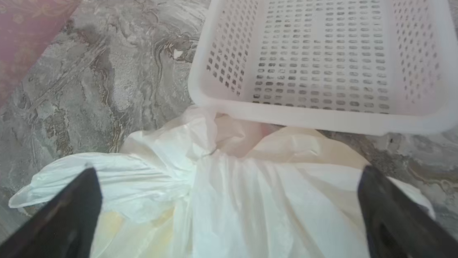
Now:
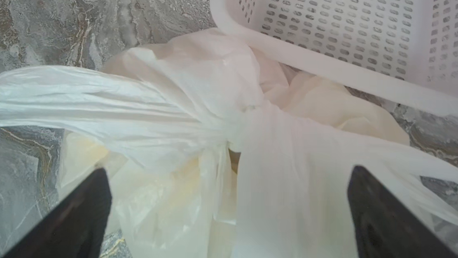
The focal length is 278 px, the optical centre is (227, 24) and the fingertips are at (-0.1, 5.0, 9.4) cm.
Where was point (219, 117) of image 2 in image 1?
[181, 169]
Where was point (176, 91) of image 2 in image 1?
[154, 156]
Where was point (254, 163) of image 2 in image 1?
[200, 199]
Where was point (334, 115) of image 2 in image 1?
[281, 152]
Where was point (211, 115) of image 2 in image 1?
[176, 169]
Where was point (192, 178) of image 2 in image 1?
[169, 225]
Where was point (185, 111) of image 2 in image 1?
[159, 171]
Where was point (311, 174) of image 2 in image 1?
[245, 203]
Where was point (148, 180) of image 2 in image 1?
[136, 231]
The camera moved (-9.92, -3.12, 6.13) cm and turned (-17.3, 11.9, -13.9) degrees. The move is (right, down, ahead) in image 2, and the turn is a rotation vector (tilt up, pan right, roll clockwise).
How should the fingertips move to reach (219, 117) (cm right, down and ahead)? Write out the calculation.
Same point in image 1: (181, 169)
Lens distortion: small
Corrected for the turn = (181, 169) rotated by (17.3, -11.9, 13.9) degrees = (103, 60)
Parallax in x = 103 - 219 = -116 px
Pixels from centre = 103 - 227 = -124 px
Depth = (focal length * move right - pixels from centre * move ahead) / parallax = (278 * (-9.92) - (-124) * 6.13) / (-116) = (-2757.76 - (-760.12)) / (-116) = -1997.64 / (-116) = 17.2 cm
Right of the camera: about -0.5 cm
Down from the camera: about 5.4 cm
From the fingertips = (right, down, depth) - fingertips = (-0.5, 5.4, 17.2) - (-0.1, 5.0, 9.4) = (-0.4, 0.4, 7.8) cm
Would closing now pinch that exact spot? no
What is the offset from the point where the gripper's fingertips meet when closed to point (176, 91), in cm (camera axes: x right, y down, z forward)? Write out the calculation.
Same point in image 1: (154, 156)
Lens distortion: small
Corrected for the turn = (154, 156) rotated by (17.3, -11.9, 13.9) degrees = (77, 43)
Parallax in x = 77 - 176 = -99 px
Pixels from centre = 77 - 227 = -150 px
Depth = (focal length * move right - pixels from centre * move ahead) / parallax = (278 * (-9.92) - (-150) * 6.13) / (-99) = (-2757.76 - (-919.5)) / (-99) = -1838.26 / (-99) = 18.6 cm
Right of the camera: about -3.4 cm
Down from the camera: about 4.2 cm
From the fingertips = (right, down, depth) - fingertips = (-3.4, 4.2, 18.6) - (-0.1, 5.0, 9.4) = (-3.3, -0.8, 9.2) cm
Would closing now pinch that exact spot? no
